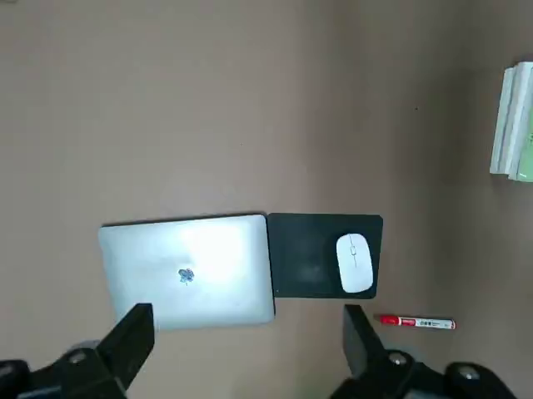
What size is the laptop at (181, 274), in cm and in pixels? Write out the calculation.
Real size ~ 30.4 cm
Edge pixels: (108, 280), (269, 268)
Apparent size = sqrt((269 - 108)**2 + (280 - 268)**2) = 161 px
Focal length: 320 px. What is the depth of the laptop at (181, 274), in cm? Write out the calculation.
Distance from the camera = focal length * real size / apparent size = 320 * 30.4 / 161 = 60.4 cm
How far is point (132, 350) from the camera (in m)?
0.12
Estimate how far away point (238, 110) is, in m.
0.55
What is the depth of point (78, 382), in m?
0.08
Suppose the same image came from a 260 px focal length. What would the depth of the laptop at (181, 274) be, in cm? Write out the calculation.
Distance from the camera = focal length * real size / apparent size = 260 * 30.4 / 161 = 49.1 cm
